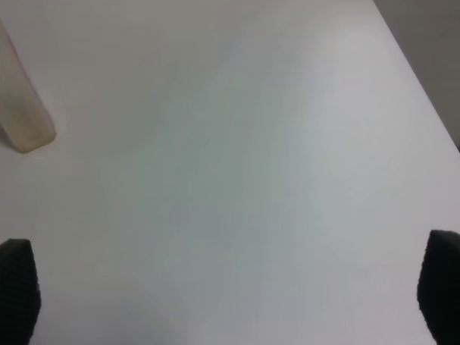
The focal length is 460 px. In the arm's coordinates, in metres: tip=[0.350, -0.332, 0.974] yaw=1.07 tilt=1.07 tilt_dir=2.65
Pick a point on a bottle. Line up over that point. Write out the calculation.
Bottle: pixel (10, 87)
Going straight down, the gripper lands: below the picture
Error right in the picture ≈ -0.207 m
Error up in the picture ≈ 0.291 m
Picture right, in the arm's axes = (cos(yaw), sin(yaw)) = (cos(1.07), sin(1.07)) = (0.480, 0.877)
Picture up, in the arm's axes = (-sin(yaw), cos(yaw)) = (-0.877, 0.480)
Move = error right × picture right + error up × picture up = -0.207 × (0.480, 0.877) + 0.291 × (-0.877, 0.480) = (-0.355, -0.042) m
New position = tip + move = (0.350, -0.332) + (-0.355, -0.042) = (-0.005, -0.374) m
Distance to move = √((-0.355)² + (-0.042)²) = 0.357 m
Lined up to begin with (within 0.02 m)? 0.357 ≥ 0.02, so no
